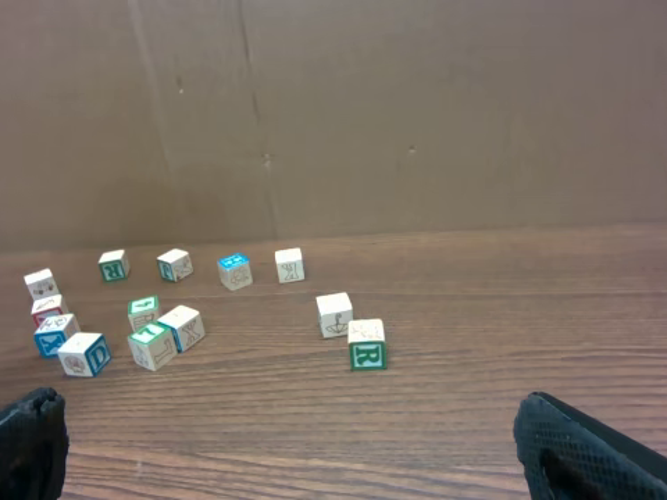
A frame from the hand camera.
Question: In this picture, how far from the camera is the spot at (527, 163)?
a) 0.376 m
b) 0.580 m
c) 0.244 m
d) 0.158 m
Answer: b)

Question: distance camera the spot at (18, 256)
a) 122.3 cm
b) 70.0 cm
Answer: b)

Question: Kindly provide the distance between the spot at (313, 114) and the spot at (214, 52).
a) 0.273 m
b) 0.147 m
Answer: b)

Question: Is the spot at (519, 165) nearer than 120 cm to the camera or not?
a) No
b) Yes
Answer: b)

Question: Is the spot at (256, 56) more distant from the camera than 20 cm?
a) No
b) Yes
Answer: b)

